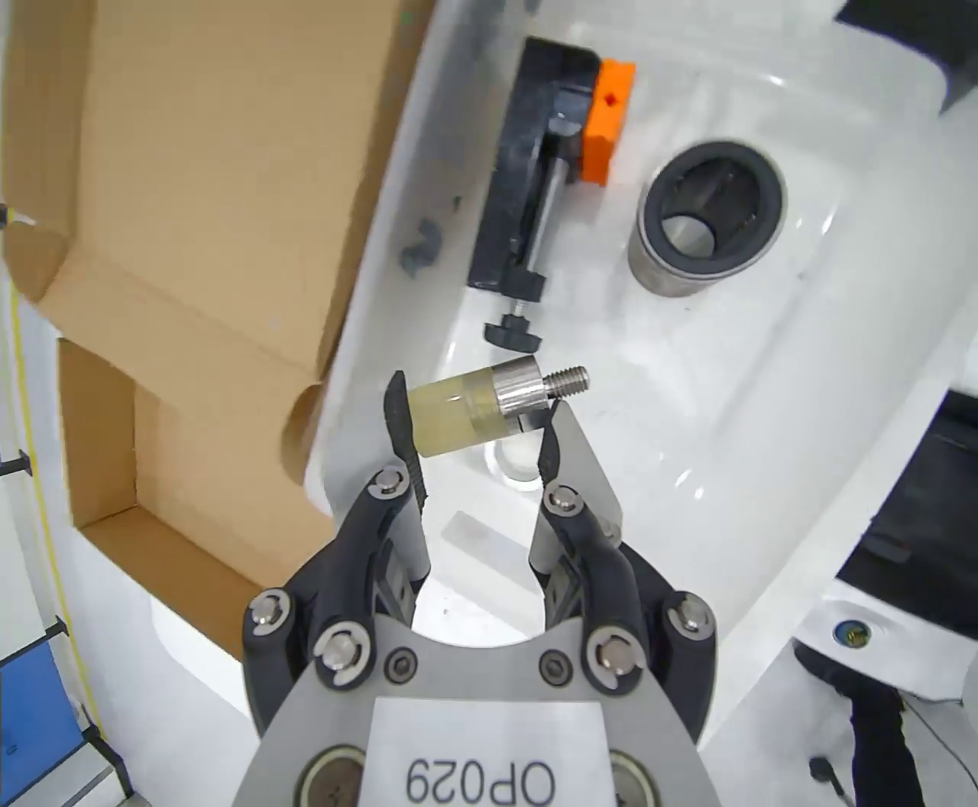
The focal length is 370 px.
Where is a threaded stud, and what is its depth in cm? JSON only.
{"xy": [458, 413], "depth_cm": 13.1}
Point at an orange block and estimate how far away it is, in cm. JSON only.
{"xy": [608, 131], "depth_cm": 14.7}
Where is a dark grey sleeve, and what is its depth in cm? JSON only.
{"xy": [672, 276], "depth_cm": 14.4}
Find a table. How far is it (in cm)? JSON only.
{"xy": [709, 397], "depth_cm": 20.4}
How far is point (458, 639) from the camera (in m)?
0.302
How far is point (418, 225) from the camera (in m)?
0.167
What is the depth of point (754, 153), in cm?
12.1
